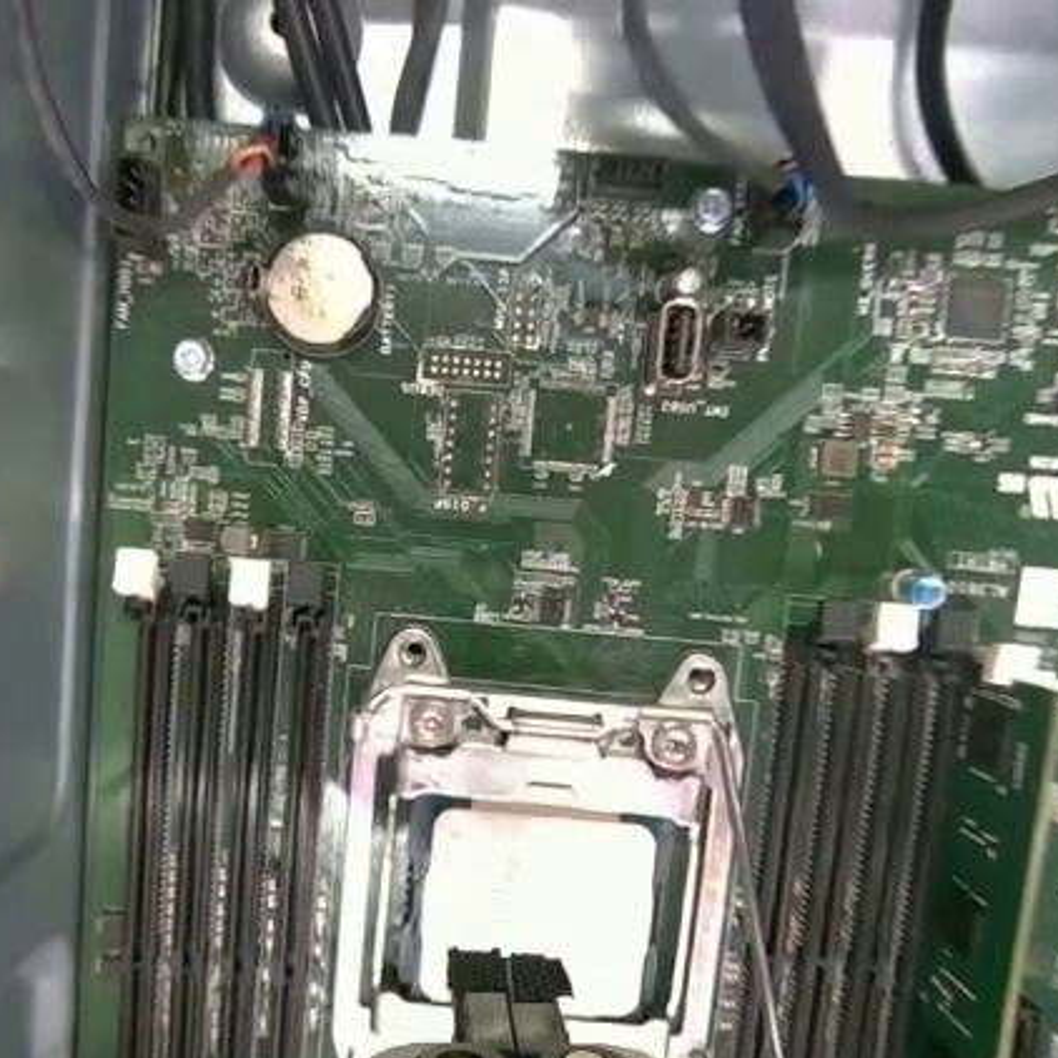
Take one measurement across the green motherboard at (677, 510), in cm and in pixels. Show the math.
Actual size: about 16.5 cm
Endpoints: (663, 1020), (688, 166)
Size in the image = sqrt((688 - 663)^2 + (1020 - 166)^2) = 854 px
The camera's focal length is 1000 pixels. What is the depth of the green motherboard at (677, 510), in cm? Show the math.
Depth = focal length * actual size / size in the image = 1000 * 16.5 / 854 = 19.3 cm
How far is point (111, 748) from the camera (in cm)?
19.8
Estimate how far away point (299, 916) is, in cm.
20.0
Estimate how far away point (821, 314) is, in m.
0.188
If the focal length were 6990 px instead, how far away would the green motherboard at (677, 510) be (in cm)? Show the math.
Depth = focal length * actual size / size in the image = 6990 * 16.5 / 854 = 135.1 cm
